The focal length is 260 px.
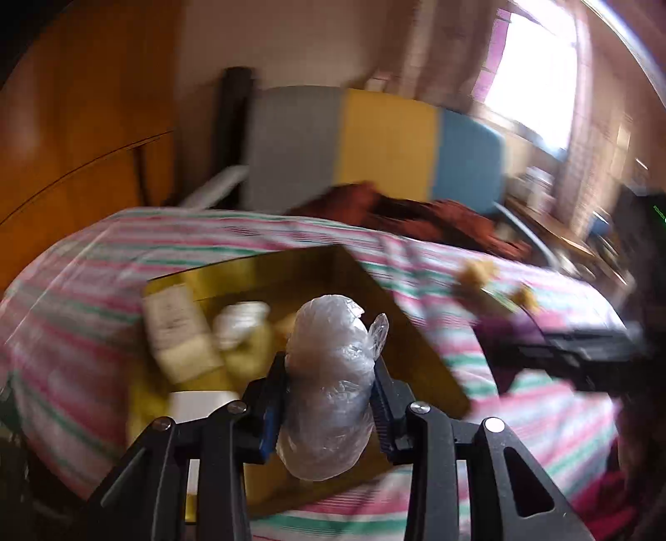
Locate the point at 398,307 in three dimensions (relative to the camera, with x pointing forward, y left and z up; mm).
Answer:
(269, -77, -18)

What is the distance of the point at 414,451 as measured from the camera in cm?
6.2

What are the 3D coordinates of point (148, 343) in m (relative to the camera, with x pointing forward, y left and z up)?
(0.219, 0.189, -0.056)

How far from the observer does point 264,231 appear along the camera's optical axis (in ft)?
1.526

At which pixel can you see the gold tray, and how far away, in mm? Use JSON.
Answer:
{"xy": [291, 266], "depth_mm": 348}

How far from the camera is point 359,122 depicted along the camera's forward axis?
2.699ft

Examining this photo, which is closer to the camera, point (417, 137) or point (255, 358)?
point (255, 358)

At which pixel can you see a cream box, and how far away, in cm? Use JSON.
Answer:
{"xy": [175, 325], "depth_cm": 21.8}

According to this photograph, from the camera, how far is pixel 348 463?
0.287 feet

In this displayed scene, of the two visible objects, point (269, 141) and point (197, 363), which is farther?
point (269, 141)

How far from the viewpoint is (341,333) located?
10.0 cm

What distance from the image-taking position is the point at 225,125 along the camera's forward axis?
0.870 meters

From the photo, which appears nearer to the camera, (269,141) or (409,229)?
(409,229)

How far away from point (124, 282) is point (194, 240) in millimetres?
157

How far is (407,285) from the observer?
391 millimetres

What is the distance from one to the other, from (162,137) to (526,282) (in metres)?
1.508

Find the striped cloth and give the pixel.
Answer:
[104,266]

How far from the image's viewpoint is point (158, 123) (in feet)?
2.681

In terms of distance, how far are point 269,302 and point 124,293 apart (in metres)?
0.245

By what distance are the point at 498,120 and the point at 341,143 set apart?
0.989m
